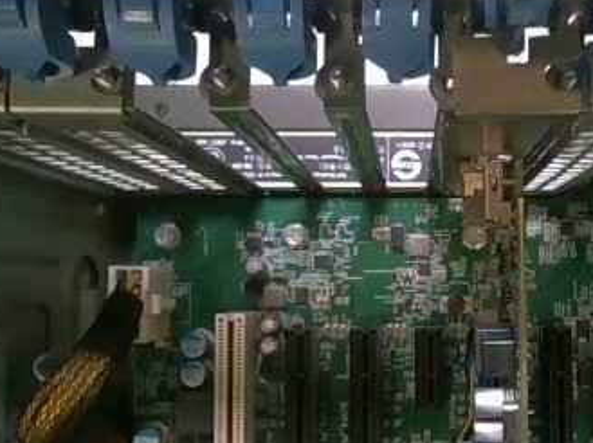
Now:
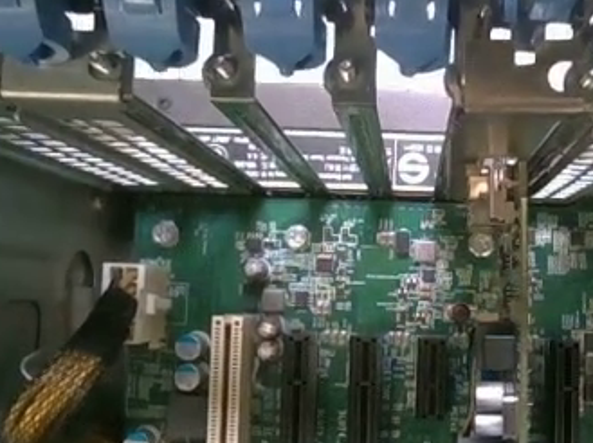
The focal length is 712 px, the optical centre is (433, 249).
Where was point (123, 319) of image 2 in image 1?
[131, 320]
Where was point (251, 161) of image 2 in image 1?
[248, 162]
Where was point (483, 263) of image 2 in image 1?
[476, 255]
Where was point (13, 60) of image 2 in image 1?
[20, 77]
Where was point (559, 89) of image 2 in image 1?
[539, 90]
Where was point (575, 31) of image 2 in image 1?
[553, 34]
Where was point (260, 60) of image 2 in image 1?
[254, 71]
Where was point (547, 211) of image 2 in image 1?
[537, 203]
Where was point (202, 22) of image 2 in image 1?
[199, 37]
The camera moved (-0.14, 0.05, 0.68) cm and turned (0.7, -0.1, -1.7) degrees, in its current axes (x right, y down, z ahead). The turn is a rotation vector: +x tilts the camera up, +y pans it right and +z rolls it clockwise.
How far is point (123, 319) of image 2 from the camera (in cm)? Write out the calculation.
Match in image 1: (131, 320)
Lens distortion: small
With the camera's turn undone = (131, 320) rotated by (-0.7, 0.1, 1.7) degrees = (130, 320)
Disparity in x = 130 − 123 = 7 px, too small to triangulate
Depth ≈ 17.3 cm
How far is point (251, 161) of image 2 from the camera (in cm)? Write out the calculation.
Match in image 1: (248, 162)
Lens distortion: small
With the camera's turn undone = (248, 162) rotated by (-0.7, 0.1, 1.7) degrees = (252, 165)
Disparity in y = 165 − 161 = 4 px, too small to triangulate
Depth ≈ 17.7 cm
